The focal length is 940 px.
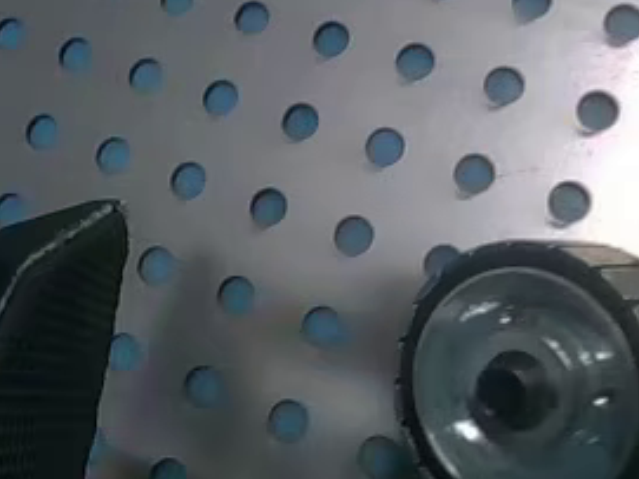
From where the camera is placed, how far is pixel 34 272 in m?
0.08

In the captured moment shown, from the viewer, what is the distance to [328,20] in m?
0.16

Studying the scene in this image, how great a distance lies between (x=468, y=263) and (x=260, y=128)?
0.179 ft

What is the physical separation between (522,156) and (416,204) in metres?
0.02

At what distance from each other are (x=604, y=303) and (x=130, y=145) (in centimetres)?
9.2

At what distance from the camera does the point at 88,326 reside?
9.3 cm

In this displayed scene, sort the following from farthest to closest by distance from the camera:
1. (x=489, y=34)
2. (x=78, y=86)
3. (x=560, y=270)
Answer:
1. (x=78, y=86)
2. (x=489, y=34)
3. (x=560, y=270)

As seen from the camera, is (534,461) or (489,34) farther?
(489,34)

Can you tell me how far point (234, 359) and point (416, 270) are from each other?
3.4 centimetres

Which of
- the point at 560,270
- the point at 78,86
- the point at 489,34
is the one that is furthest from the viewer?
the point at 78,86

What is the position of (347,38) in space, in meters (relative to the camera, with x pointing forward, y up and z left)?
(0.161, 0.035, -0.005)

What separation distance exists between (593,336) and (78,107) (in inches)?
4.12

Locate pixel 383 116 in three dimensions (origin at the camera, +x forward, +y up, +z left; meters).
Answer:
(0.156, 0.021, -0.011)

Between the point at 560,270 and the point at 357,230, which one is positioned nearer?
the point at 560,270

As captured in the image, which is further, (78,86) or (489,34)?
(78,86)

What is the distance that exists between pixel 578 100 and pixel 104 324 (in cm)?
8.6

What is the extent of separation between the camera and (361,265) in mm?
153

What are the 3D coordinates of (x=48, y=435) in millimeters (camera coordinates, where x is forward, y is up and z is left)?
(83, -17, 23)

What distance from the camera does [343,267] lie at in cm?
15.4

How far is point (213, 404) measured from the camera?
15.7 centimetres

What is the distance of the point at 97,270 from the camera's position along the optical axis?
0.314ft

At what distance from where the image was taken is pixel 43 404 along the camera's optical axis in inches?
3.21

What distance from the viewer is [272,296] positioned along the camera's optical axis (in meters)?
0.16
